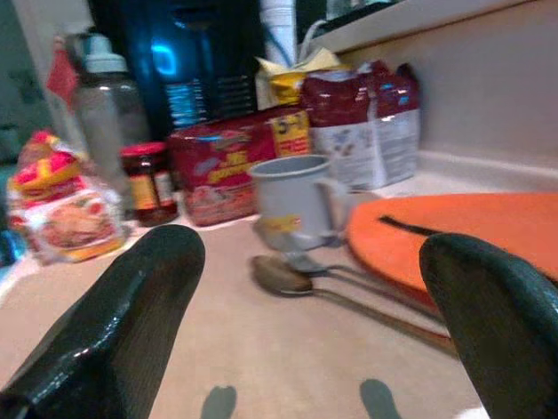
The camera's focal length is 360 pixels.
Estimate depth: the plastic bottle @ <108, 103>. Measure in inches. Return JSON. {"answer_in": 19.3}
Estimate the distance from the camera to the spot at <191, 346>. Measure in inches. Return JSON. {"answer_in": 9.5}
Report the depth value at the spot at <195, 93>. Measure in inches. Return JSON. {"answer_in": 24.0}
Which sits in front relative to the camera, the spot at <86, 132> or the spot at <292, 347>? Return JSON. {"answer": "spot at <292, 347>"}
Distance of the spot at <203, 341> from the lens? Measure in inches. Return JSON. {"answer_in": 9.6}
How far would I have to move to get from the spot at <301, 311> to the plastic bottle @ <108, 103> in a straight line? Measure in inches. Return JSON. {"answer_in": 15.8}
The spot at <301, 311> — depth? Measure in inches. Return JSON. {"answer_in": 10.2}
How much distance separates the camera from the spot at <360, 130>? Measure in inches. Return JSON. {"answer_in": 18.8}
